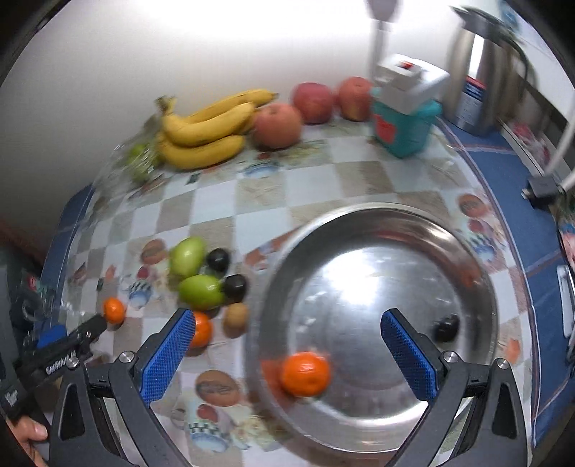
Prompt: How far is the wide shiny round dish at (377, 258) to the blurred tangerine at (305, 373)?
Options: 8.9 cm | 13.2 cm
Response: 13.2 cm

Prompt: distance from camera to the wide shiny round dish at (377, 258)?
Options: 21.3 cm | 37.9 cm
Response: 21.3 cm

Prompt: What's the camera depth reading for pixel (372, 190)?
Options: 13.6 cm | 24.9 cm | 7.4 cm
Response: 24.9 cm

Prompt: Depth reading at the blurred tangerine at (305, 373)?
Options: 8.0 cm | 15.0 cm | 4.2 cm
Response: 15.0 cm

Prompt: Check: pixel (325, 140) nearer than 46 cm to camera?
Options: Yes | No
Response: Yes

Prompt: What is the Euclidean distance between pixel (378, 316) and pixel (217, 344)?
Options: 9.0 cm | 29.7 cm | 16.3 cm | 54.2 cm
Response: 16.3 cm

